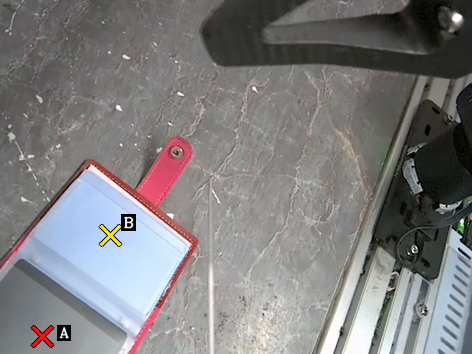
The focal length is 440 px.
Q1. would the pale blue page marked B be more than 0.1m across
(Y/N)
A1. N

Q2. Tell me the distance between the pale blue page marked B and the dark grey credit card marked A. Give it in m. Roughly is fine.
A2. 0.07m

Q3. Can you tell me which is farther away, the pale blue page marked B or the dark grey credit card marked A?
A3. The pale blue page

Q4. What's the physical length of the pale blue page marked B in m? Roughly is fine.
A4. 0.10m

